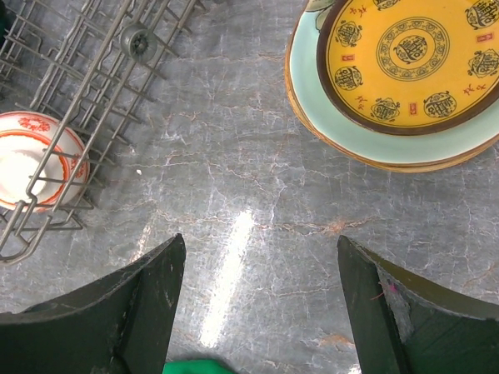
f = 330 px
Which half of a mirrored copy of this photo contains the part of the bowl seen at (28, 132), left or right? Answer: Right
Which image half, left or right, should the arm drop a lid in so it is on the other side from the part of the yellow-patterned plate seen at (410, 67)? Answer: Left
